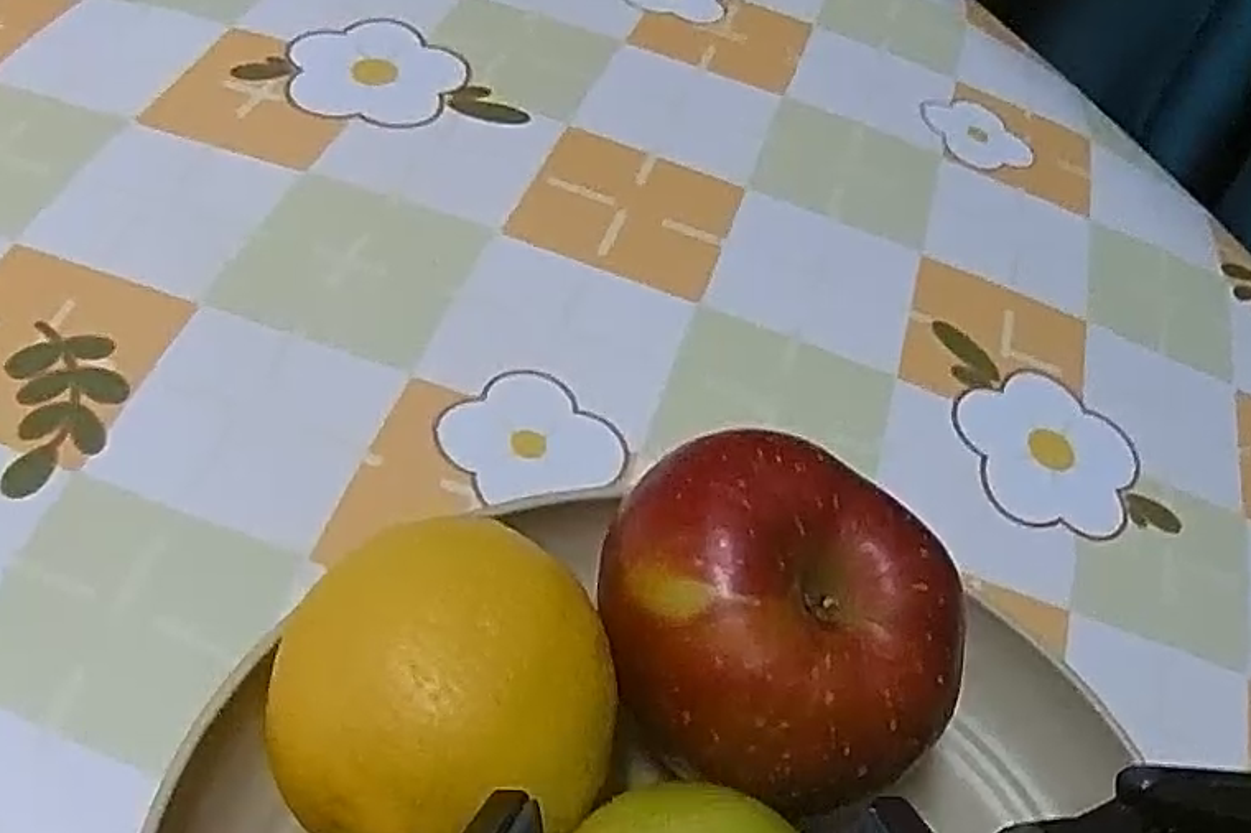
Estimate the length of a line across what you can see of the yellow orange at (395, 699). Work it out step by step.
Actual span ≈ 5.4 cm
Endpoints: (262, 724), (612, 660)
Apparent span = √((612 − 262)² + (724 − 660)²) = 356 px
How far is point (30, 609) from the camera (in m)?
0.212
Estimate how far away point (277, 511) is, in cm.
24.0
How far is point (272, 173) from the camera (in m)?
0.295
